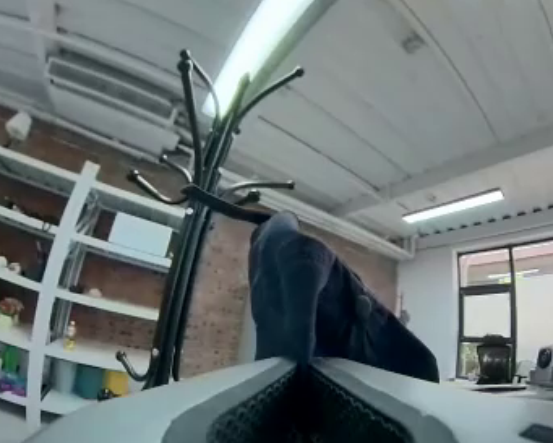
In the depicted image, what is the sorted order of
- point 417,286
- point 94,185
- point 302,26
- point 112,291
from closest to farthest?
point 302,26 < point 94,185 < point 112,291 < point 417,286

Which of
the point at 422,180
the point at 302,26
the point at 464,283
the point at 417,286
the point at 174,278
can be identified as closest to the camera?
the point at 174,278

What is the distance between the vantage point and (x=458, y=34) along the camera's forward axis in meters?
1.09

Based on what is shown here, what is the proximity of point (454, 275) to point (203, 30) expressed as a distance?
4.79 metres

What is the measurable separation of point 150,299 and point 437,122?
303.9cm

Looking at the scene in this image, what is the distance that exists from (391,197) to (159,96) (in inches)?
103.76

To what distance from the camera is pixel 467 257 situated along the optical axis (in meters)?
3.63

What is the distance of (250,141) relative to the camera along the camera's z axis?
2.67m

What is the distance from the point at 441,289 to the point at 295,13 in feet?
14.87

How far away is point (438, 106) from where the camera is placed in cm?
164.6

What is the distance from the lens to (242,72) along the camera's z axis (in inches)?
55.20

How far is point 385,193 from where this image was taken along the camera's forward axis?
2898 millimetres

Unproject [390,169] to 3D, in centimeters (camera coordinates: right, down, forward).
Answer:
(126.6, -59.8, 259.4)

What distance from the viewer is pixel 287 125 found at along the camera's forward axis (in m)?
2.31

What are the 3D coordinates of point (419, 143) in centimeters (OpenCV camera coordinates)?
(134.4, -76.2, 209.5)

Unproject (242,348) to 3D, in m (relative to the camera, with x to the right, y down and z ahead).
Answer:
(-0.375, 1.323, 2.414)

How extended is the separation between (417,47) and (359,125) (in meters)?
0.88

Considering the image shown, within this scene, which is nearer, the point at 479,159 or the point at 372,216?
the point at 479,159

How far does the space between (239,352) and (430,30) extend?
3200mm

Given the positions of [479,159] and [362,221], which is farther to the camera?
[362,221]

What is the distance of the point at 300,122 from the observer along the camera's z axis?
223.8cm

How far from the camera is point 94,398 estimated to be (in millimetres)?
1430

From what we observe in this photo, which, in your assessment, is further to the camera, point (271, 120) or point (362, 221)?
point (362, 221)
